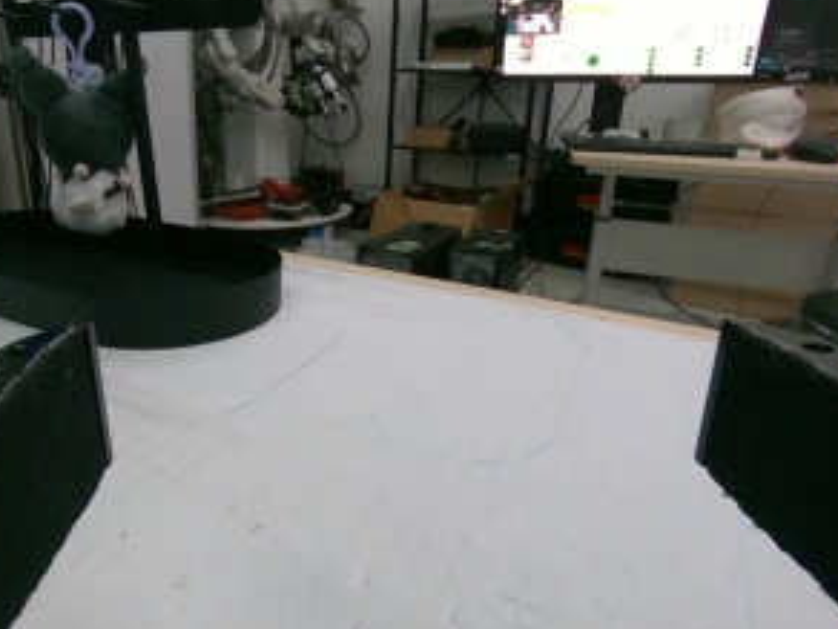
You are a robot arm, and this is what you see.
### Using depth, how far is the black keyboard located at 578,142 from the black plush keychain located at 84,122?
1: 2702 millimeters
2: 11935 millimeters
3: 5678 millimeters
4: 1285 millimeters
4

